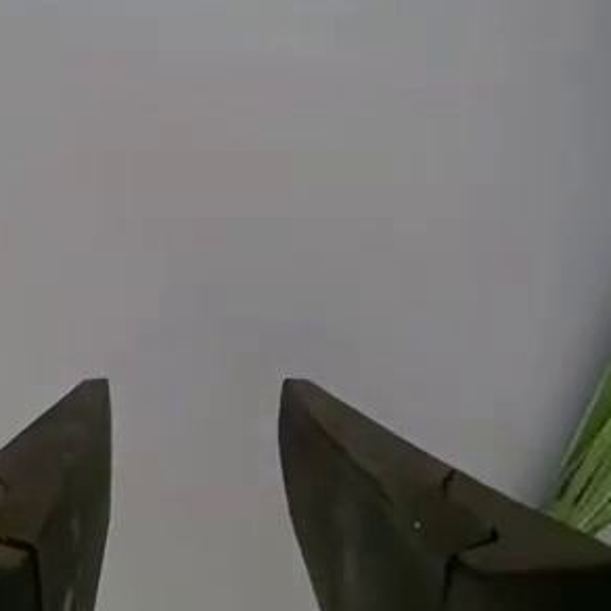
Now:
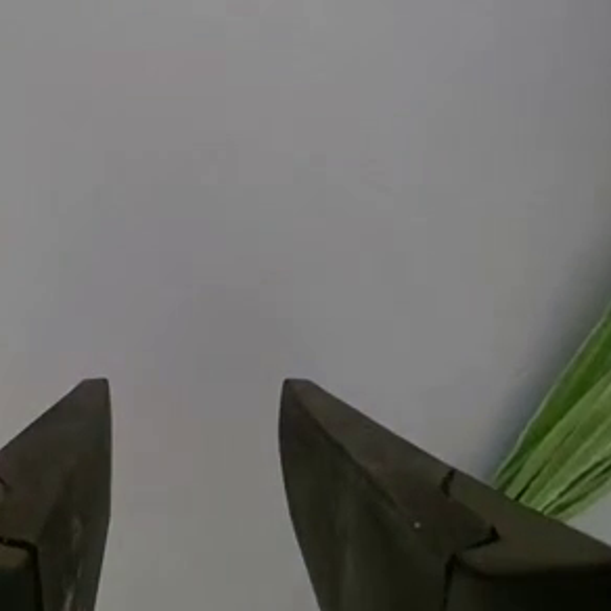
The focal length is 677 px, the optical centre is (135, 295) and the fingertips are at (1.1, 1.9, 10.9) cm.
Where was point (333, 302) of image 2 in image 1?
[361, 310]
